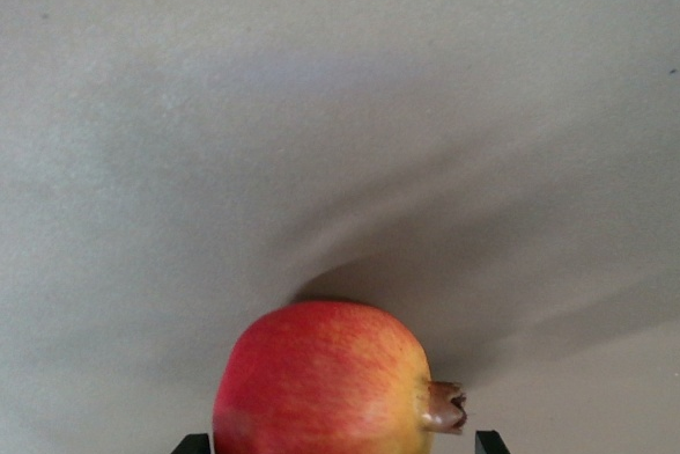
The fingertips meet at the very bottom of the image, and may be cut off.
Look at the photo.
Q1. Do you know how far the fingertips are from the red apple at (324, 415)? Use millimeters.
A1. 41 millimeters

